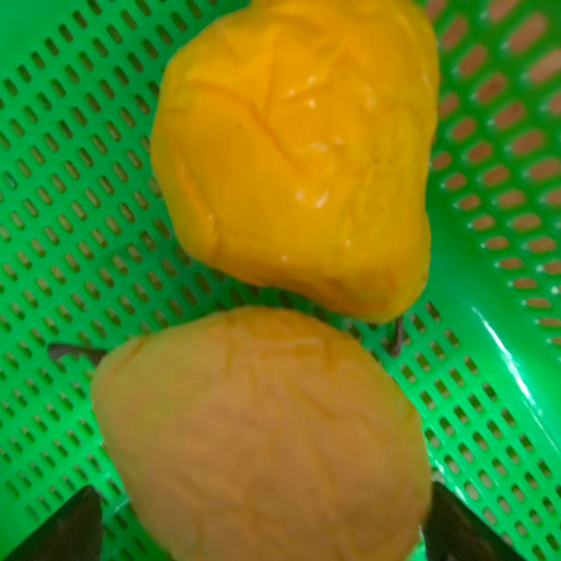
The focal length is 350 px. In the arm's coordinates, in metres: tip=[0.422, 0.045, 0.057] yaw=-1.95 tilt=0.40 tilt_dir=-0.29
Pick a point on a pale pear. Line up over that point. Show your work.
Pale pear: pixel (261, 433)
Where the gripper would land: (269, 432)
Gap right in the picture ≈ -0.001 m
Gap up in the picture ≈ 0.027 m
Picture right, in the arm's axes = (cos(yaw), sin(yaw)) = (cos(-1.95), sin(-1.95)) = (-0.370, -0.929)
Picture up, in the arm's axes = (-sin(yaw), cos(yaw)) = (0.929, -0.370)
Move = gap right · picture right + gap up · picture up = -0.001 · (-0.370, -0.929) + 0.027 · (0.929, -0.370) = (0.025, -0.009) m
Target = tip + move = (0.422, 0.045) + (0.025, -0.009) = (0.447, 0.036) m
Distance to move = √(0.025² + (-0.009)²) = 0.027 m
Lined up already (within 0.02 m)? 0.027 ≥ 0.02, so no
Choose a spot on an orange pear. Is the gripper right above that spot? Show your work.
Orange pear: pixel (299, 156)
Where the gripper would land: (269, 432)
Gap right in the picture ≈ 0.007 m
Gap up in the picture ≈ 0.082 m
Picture right, in the arm's axes = (cos(yaw), sin(yaw)) = (cos(-1.95), sin(-1.95)) = (-0.370, -0.929)
Picture up, in the arm's axes = (-sin(yaw), cos(yaw)) = (0.929, -0.370)
Move = gap right · picture right + gap up · picture up = 0.007 · (-0.370, -0.929) + 0.082 · (0.929, -0.370) = (0.074, -0.037) m
Target = tip + move = (0.422, 0.045) + (0.074, -0.037) = (0.496, 0.008) m
Distance to move = √(0.074² + (-0.037)²) = 0.083 m
Lined up (within 0.02 m)? 0.083 ≥ 0.02, so no
